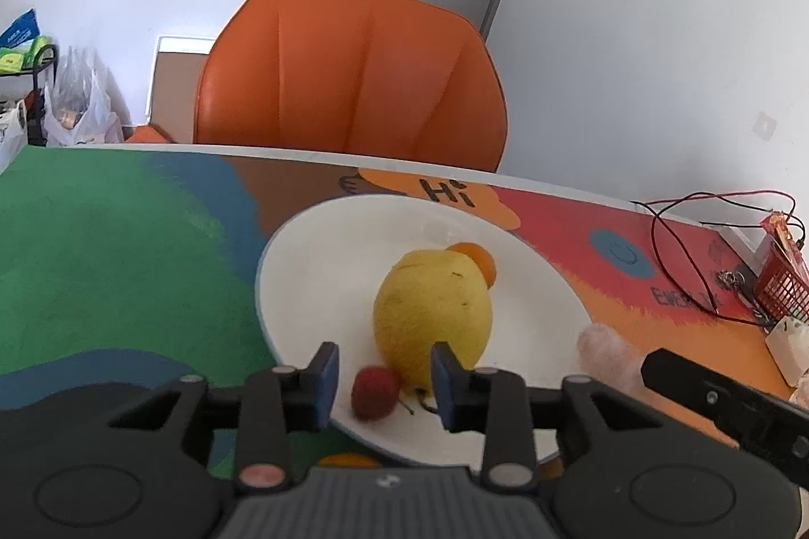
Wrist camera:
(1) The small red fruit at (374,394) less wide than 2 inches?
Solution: Yes.
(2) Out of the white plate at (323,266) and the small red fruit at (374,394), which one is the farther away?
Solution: The white plate.
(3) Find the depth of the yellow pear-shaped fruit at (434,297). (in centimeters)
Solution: Approx. 19.1 centimeters.
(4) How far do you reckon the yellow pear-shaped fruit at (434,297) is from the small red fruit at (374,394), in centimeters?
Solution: Approx. 5.3 centimeters.
